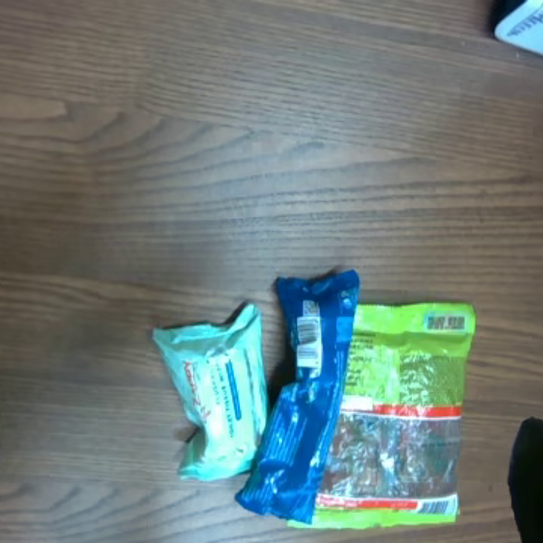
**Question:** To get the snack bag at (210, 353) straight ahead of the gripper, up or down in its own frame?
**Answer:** down

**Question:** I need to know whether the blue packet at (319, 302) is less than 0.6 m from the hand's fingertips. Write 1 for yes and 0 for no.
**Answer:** 1

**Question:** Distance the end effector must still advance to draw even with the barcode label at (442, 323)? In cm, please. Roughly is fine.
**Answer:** approximately 26 cm

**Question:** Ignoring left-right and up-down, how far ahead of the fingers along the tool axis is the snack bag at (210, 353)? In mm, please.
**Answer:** approximately 211 mm

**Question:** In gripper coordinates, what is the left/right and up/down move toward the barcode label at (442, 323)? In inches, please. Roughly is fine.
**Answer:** right: 6 in, then down: 5 in

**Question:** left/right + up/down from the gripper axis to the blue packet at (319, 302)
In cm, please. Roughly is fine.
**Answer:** right: 5 cm, then down: 10 cm

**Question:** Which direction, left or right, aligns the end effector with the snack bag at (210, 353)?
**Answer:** left

